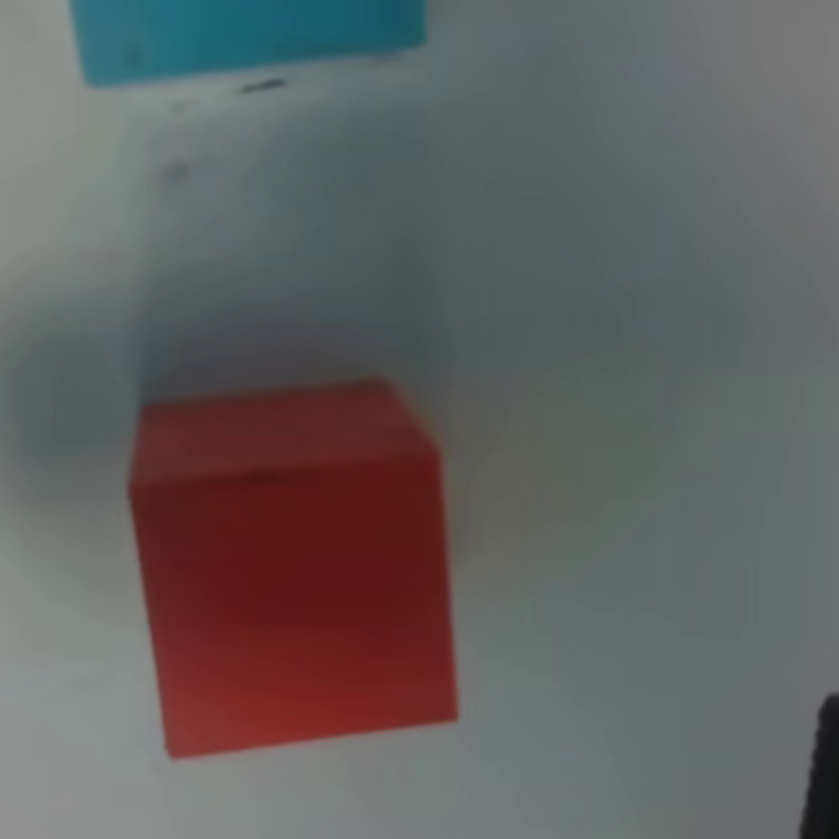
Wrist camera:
**Question:** Lateral shift needed to align the end effector with the red cube at (293, 566)?
**Answer:** left by 0.003 meters

**Question:** Please estimate how far the red cube at (293, 566) lies ahead of the gripper tips along its pointing axis.
**Answer:** about 0.038 meters

**Question:** What is the up/down distance the TCP must travel in the tool frame to align with the red cube at (293, 566)?
**Answer:** up by 0.003 meters

